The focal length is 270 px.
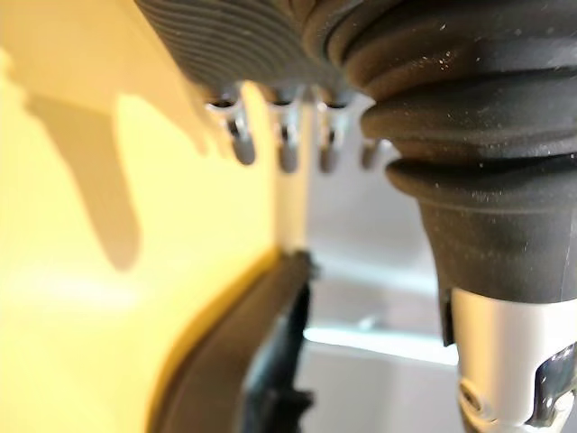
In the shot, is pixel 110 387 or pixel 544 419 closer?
pixel 544 419

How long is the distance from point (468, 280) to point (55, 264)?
9.4 centimetres

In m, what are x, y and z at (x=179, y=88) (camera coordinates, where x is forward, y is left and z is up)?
(0.107, 0.046, 0.053)

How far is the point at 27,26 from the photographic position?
2.12 inches

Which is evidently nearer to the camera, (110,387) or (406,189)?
(406,189)

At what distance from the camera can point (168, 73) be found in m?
0.099

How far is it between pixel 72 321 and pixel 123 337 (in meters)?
0.023

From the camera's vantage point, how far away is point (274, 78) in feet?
0.305

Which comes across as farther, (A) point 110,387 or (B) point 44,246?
(A) point 110,387

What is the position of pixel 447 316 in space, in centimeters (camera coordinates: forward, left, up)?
(6.4, -3.6, -2.1)

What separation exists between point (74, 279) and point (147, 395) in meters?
0.064

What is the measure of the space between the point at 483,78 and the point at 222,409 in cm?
14.3

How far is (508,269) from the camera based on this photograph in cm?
5.0

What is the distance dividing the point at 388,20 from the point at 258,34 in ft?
0.131

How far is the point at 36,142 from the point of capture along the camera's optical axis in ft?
0.193

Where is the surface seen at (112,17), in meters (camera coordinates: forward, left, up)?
(0.074, 0.050, 0.056)

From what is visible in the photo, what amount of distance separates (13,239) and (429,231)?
0.089 meters

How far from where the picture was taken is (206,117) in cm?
13.4

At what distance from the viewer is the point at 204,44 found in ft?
0.261

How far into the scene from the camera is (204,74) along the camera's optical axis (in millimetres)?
91

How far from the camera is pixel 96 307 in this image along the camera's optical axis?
0.080 metres
